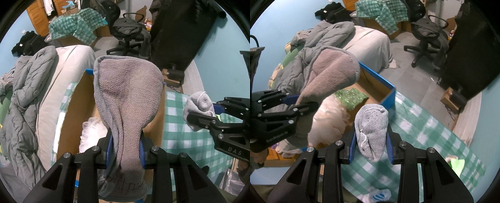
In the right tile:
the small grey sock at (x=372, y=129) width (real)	0.031 metres
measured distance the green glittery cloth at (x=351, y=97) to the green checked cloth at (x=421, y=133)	0.245 metres
